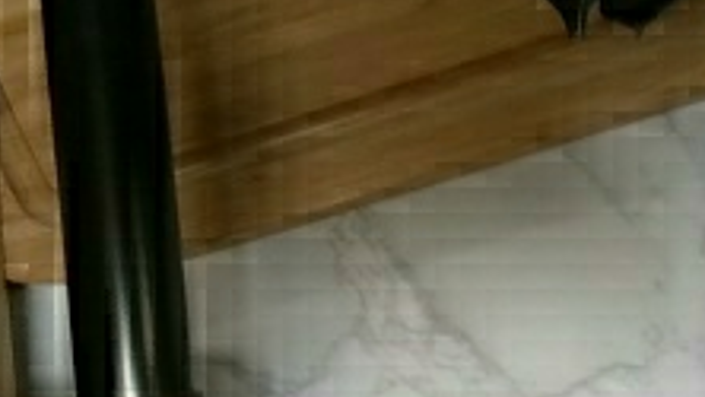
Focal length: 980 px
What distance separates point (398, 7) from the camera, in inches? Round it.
approx. 10 inches
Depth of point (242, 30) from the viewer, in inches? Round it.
approx. 10 inches
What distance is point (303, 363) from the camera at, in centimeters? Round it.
approx. 26 centimeters
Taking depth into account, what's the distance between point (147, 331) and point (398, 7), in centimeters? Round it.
approx. 11 centimeters
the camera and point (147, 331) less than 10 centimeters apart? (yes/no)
no
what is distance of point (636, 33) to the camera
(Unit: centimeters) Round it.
approx. 25 centimeters
